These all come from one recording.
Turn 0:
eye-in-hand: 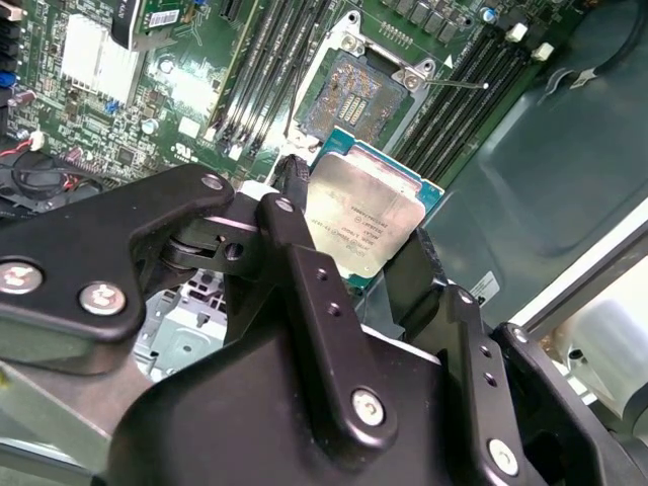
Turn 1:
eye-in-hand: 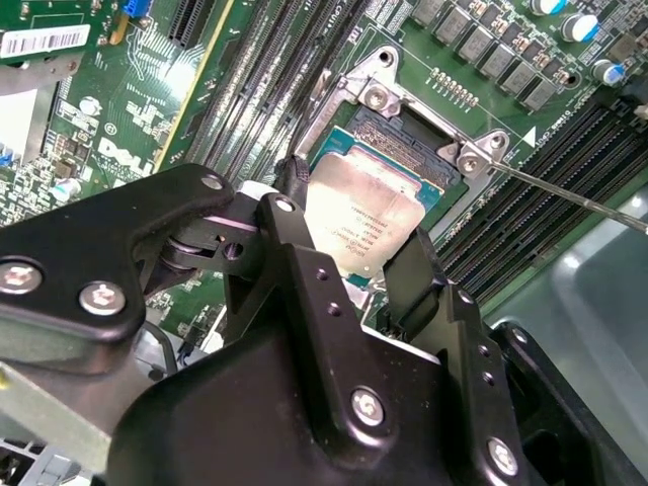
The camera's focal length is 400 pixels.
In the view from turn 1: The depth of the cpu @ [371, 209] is 14.9 centimetres.
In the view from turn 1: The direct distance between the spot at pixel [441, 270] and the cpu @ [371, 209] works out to 3.3 centimetres.
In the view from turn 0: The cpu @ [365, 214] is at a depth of 14.7 centimetres.
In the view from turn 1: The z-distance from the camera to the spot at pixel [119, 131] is 17.6 centimetres.
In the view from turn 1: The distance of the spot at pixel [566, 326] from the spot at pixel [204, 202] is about 15.8 centimetres.
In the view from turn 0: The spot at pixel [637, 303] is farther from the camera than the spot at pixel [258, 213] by 22.0 centimetres.
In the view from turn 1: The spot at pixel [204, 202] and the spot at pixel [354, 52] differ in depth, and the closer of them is the spot at pixel [204, 202].
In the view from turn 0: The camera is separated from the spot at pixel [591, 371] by 36.0 centimetres.
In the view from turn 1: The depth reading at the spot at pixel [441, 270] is 13.8 centimetres.
